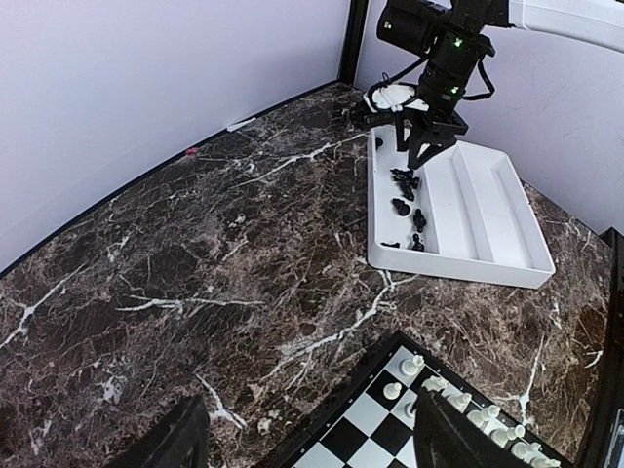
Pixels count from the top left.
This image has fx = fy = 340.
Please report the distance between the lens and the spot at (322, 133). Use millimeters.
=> 574 millimeters
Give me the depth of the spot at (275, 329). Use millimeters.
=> 341 millimeters
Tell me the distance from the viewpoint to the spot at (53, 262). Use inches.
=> 14.1 inches
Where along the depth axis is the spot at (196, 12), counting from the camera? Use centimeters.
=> 39.7 centimeters
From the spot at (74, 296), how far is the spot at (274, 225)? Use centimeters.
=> 27.1 centimeters
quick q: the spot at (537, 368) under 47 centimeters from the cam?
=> Yes
